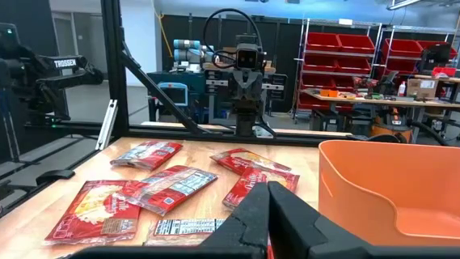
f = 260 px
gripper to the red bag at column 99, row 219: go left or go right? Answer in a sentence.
To center on the red bag at column 99, row 219, the arm must translate left.

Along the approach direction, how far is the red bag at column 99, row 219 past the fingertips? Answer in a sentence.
The forward distance from the fingertips along the tool axis to the red bag at column 99, row 219 is 20.9 cm.

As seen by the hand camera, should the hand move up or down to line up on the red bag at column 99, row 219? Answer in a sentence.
Going by the hand-eye camera, the hand must shift toward the red bag at column 99, row 219 down.

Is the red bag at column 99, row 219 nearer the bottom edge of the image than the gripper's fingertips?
Yes.

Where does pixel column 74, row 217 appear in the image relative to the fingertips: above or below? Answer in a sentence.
Pixel column 74, row 217 appears below the fingertips in the image.

